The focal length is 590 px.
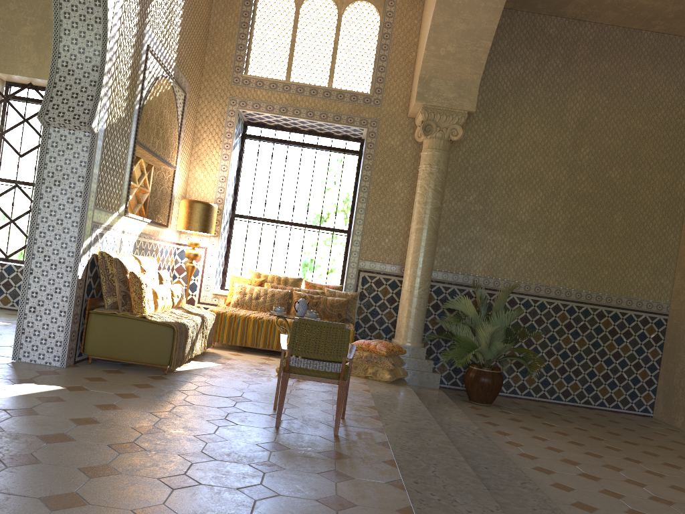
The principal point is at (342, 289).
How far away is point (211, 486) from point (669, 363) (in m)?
11.6

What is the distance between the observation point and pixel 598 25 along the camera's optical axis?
12871 mm

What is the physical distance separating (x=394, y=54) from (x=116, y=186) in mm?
6997

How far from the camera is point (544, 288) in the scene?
13.0 m

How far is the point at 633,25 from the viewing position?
12737 millimetres

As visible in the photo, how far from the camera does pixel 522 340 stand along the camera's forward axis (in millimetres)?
11770

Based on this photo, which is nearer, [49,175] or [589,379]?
[49,175]

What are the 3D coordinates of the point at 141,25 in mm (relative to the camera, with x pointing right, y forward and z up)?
(-2994, 8822, 3945)

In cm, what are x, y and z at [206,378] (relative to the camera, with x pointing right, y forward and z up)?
(-195, 848, -127)

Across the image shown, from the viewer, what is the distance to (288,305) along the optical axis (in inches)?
481

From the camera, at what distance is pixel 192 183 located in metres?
12.7

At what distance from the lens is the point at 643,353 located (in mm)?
13059

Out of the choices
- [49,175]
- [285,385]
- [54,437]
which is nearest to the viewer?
[54,437]

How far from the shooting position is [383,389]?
9.63 meters

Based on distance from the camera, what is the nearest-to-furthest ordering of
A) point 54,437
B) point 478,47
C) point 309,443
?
point 54,437 → point 309,443 → point 478,47

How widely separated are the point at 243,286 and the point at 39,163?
5.07 m

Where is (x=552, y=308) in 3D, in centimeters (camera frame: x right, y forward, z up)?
(461, 1299, -41)

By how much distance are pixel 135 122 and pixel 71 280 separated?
2839 mm

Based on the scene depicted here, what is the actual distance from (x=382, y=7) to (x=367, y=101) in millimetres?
2176

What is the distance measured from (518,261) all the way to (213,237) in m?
6.65

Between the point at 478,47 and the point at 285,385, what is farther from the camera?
the point at 478,47

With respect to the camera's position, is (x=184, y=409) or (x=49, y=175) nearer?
(x=184, y=409)

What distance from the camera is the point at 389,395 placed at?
919cm
